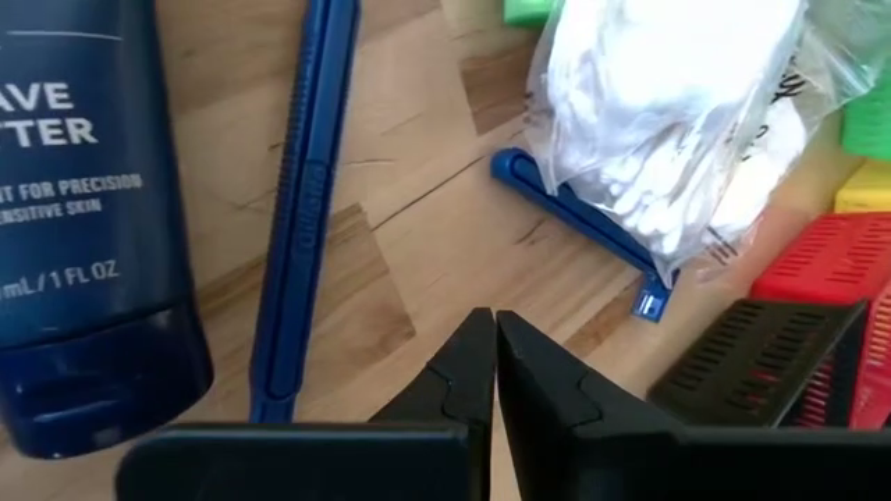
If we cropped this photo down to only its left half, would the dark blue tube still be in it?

Yes

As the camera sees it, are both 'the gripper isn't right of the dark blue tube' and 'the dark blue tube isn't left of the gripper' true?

No

